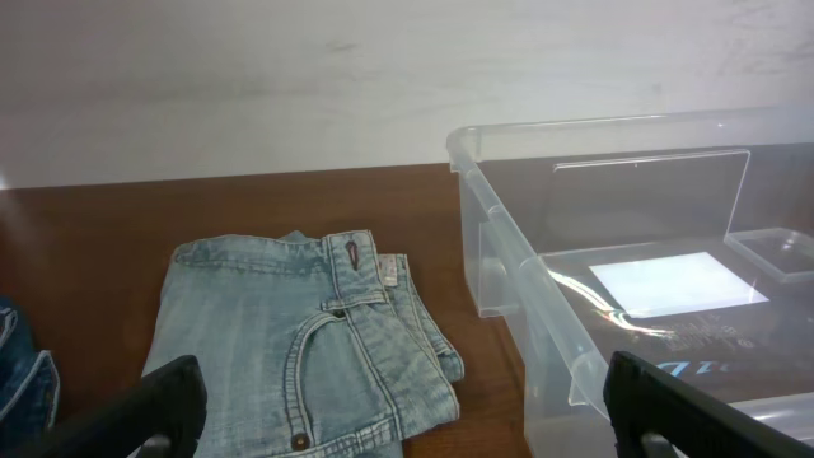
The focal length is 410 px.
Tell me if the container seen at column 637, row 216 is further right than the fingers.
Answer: yes
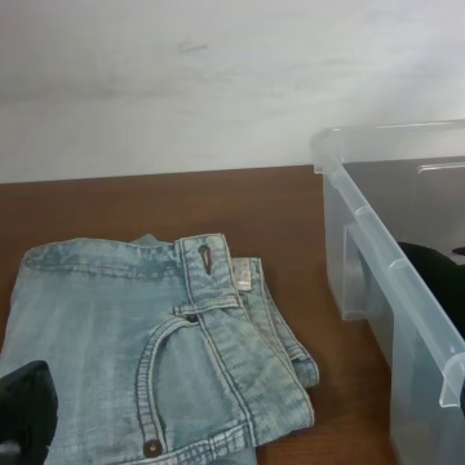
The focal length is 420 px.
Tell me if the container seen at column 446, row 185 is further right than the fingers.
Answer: yes
